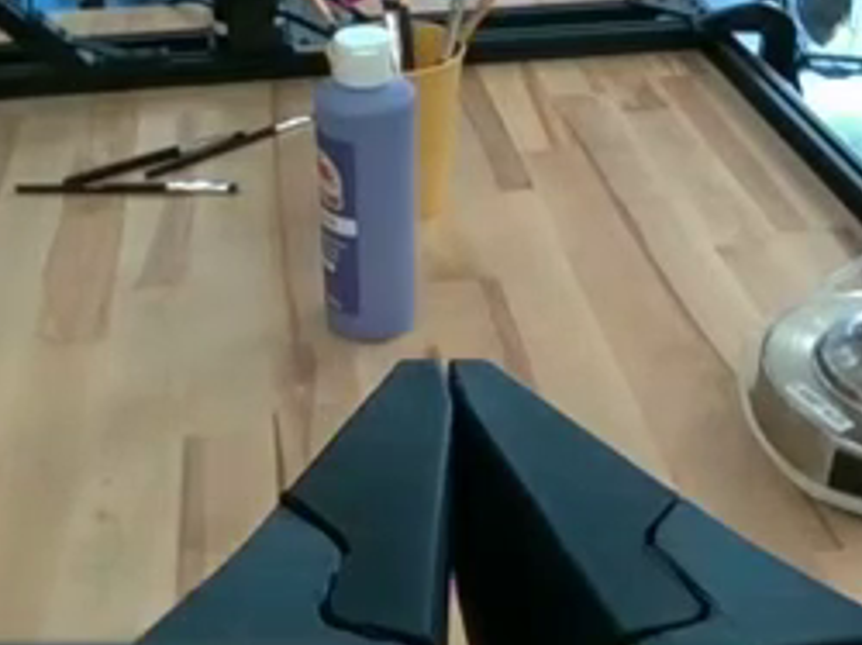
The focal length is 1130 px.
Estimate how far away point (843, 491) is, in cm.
47.2
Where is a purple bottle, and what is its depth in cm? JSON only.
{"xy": [360, 101], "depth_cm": 52.7}
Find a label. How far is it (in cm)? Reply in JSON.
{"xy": [339, 181], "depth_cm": 55.0}
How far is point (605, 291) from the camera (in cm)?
62.6
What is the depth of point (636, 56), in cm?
89.8
